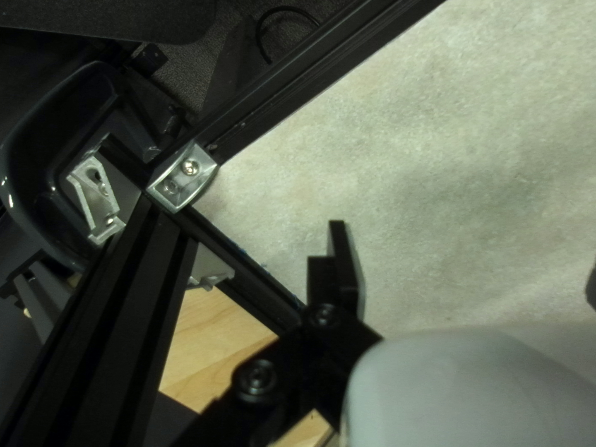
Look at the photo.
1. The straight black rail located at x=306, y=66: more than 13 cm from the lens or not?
Yep
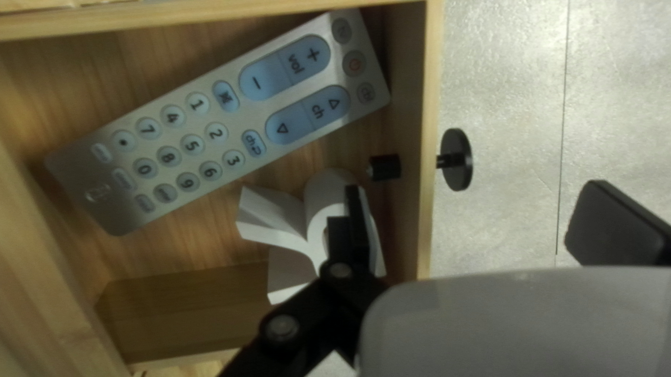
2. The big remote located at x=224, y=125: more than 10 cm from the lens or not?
Yep
